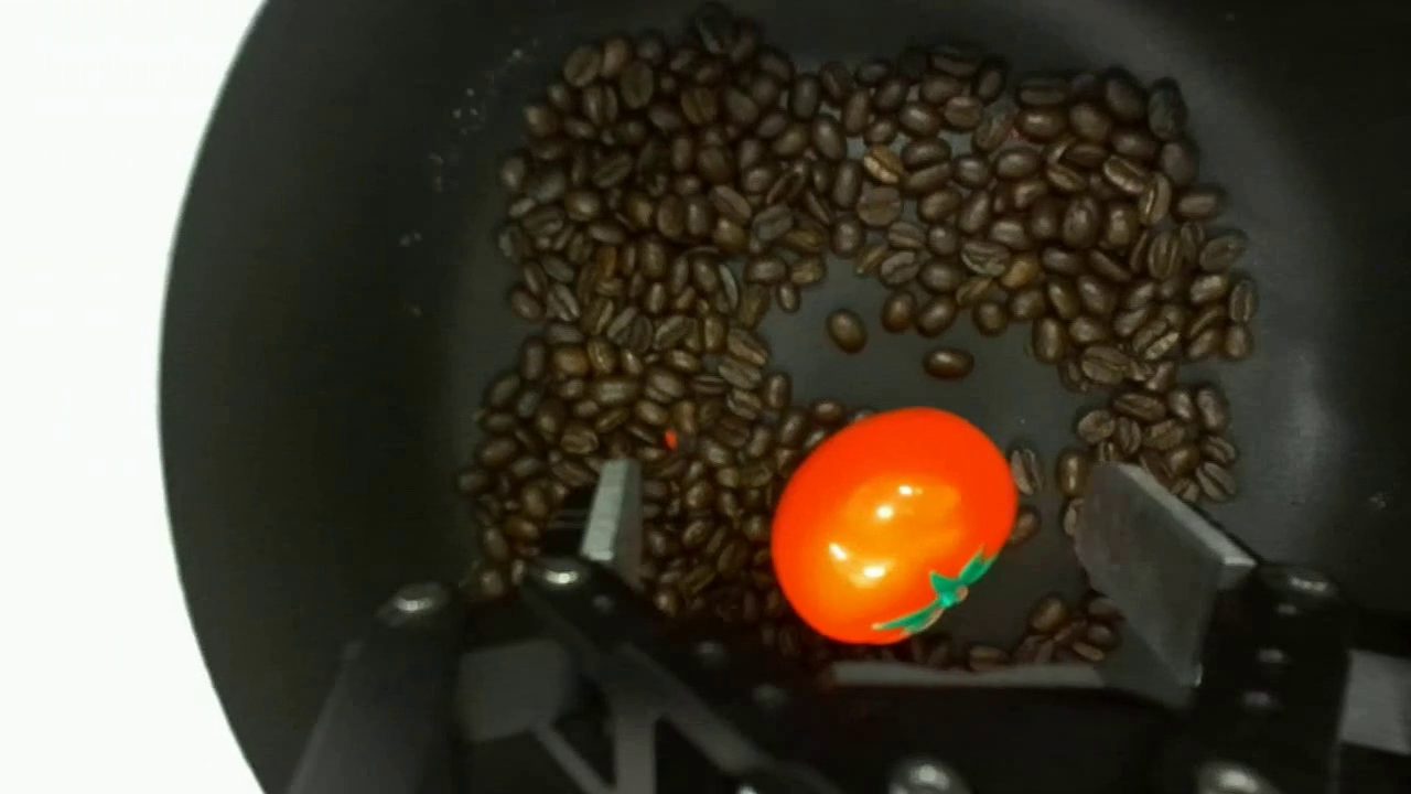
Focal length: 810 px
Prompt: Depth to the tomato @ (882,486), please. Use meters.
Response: 0.175m.

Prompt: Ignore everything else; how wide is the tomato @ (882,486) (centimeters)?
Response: 5.9cm.

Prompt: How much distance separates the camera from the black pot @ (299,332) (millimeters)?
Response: 168mm.

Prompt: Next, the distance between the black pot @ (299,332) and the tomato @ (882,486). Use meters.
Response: 0.127m.

